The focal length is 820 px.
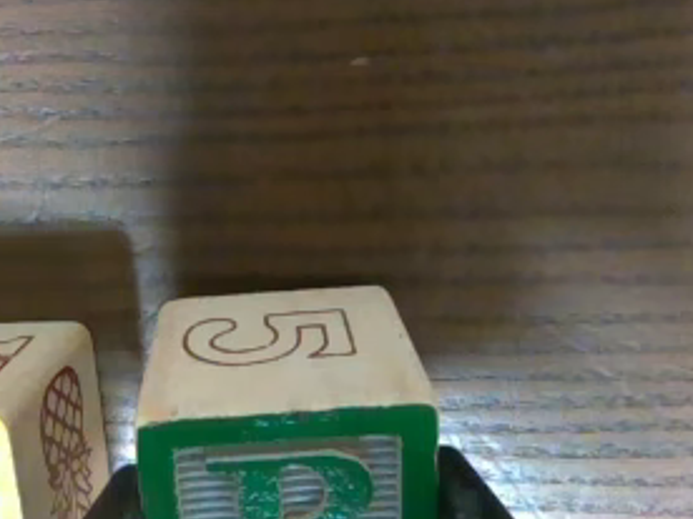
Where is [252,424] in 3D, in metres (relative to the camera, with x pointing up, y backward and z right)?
(-0.016, -0.077, -0.009)

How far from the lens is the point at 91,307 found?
11.1 centimetres

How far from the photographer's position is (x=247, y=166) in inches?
4.18

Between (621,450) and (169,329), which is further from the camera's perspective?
(621,450)

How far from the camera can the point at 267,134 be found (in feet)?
0.34

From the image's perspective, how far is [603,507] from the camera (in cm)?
11.8

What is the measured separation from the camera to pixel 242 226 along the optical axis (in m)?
0.11

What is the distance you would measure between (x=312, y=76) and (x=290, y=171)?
0.50 inches

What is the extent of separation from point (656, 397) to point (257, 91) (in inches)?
2.65

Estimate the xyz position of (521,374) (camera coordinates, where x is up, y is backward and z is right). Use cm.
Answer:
(-1.6, -11.3, 2.3)

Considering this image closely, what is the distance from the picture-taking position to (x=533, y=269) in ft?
0.36

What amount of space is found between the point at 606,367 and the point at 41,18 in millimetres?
88

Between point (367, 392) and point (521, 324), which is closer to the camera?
point (367, 392)

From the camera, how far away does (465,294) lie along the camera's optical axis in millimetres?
111

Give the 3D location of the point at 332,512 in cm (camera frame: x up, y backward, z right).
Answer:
(-2.5, -8.1, -0.2)

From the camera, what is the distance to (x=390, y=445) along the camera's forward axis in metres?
0.08

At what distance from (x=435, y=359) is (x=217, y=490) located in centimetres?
4.3

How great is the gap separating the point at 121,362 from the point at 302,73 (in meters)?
0.05

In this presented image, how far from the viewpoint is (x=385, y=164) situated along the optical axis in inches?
4.19

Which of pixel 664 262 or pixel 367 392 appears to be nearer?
pixel 367 392

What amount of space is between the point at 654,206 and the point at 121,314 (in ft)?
0.24
